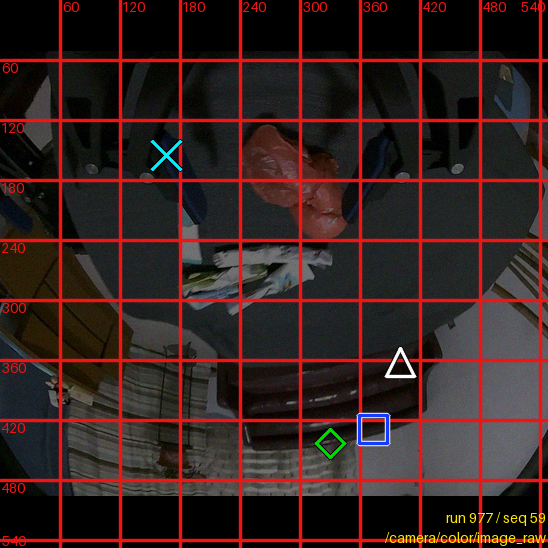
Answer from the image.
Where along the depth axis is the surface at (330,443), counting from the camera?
147.9 cm or so.
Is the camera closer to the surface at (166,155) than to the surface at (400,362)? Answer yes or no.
yes
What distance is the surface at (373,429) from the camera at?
140.3 cm or so.
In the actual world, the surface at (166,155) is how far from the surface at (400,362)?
207.0 cm or so.
